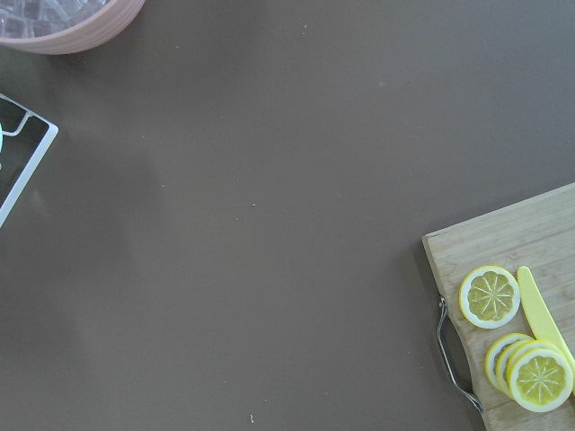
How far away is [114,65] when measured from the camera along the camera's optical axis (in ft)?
1.342

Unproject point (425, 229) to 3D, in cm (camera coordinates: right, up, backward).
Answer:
(13.5, -1.1, -41.1)

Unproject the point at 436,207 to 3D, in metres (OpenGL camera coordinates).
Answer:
(0.146, 0.010, -0.411)

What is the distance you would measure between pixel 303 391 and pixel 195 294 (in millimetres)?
140

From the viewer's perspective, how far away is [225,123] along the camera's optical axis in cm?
41.0

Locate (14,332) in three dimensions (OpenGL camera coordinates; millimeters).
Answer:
(-263, -111, -401)

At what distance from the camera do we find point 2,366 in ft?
1.312

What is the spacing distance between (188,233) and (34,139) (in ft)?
0.564

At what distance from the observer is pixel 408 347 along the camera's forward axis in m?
0.407

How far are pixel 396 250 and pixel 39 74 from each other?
0.390m

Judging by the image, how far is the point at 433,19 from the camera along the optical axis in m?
0.416

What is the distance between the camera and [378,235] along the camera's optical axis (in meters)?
0.409

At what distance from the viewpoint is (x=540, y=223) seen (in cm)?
39.9

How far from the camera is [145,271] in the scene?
0.404 meters

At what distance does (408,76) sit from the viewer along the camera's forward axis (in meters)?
0.414

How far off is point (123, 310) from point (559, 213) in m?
0.431

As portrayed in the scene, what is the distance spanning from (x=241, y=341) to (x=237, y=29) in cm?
30.6

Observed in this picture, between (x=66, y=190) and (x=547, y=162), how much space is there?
0.475 metres
